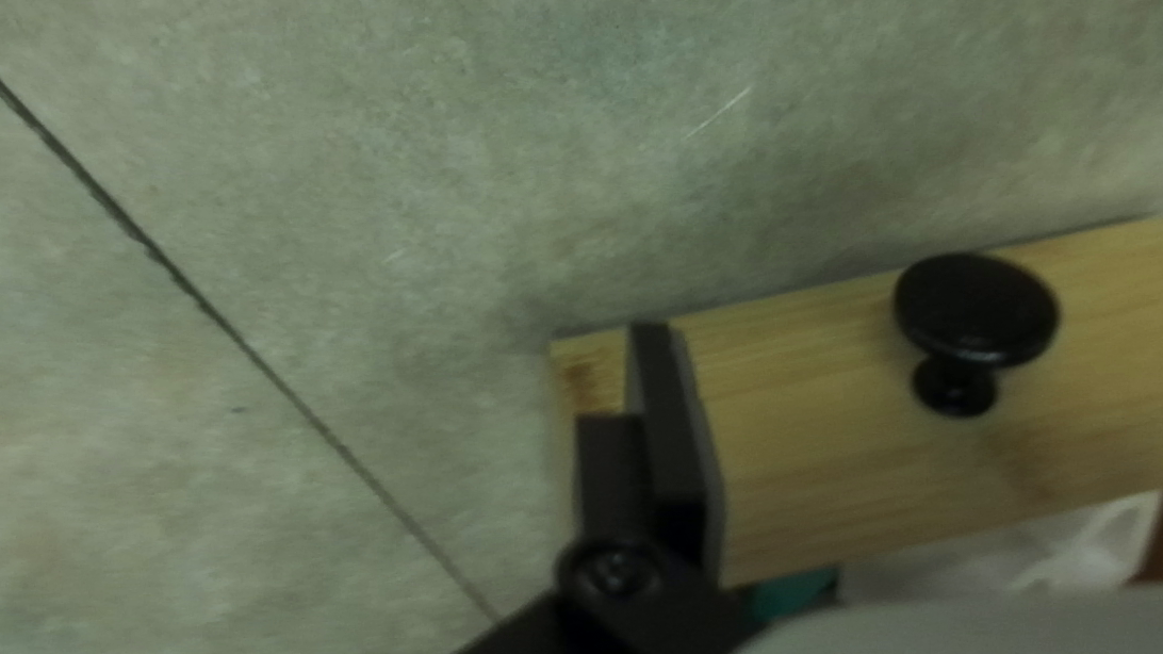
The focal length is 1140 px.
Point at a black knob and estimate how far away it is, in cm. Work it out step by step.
Position in the image: (973, 306)
Edge pixels: (917, 346), (1058, 309)
Size in pixels = sqrt((1058 - 917)**2 + (346 - 309)**2) = 146 px
True size ~ 2.9 cm
Distance = focal length * true size / size in pixels = 1140 * 2.9 / 146 = 22.6 cm
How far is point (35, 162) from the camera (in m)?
0.203
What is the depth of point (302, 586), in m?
0.305
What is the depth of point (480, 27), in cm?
20.6
